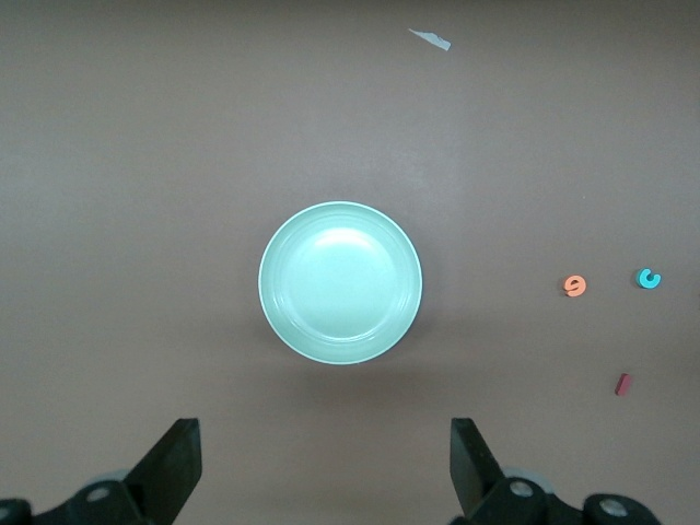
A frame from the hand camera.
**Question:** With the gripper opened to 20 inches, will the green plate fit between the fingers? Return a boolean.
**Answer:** true

